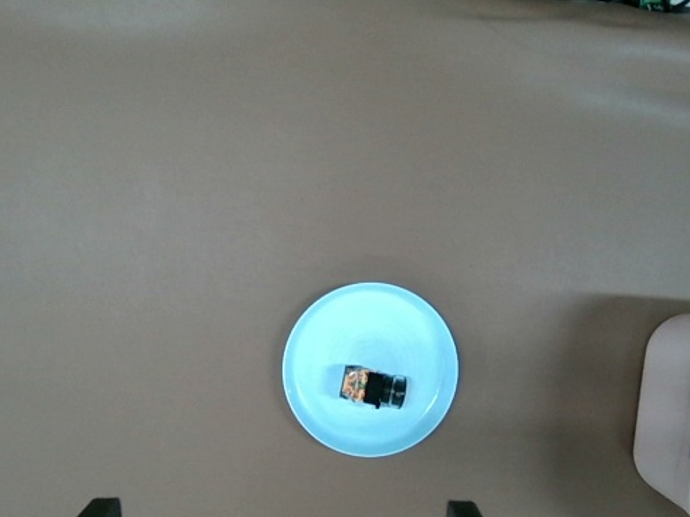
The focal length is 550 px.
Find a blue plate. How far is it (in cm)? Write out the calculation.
Pixel: (378, 327)
Edge pixels: (283, 369), (457, 369)
Apparent size = 457 − 283 = 174 px
Real size ≈ 18.6 cm
Depth = focal length × real size / apparent size = 550 × 18.6 / 174 = 58.8 cm
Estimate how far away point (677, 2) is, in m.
0.585
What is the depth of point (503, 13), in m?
0.582
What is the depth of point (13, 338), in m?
0.594
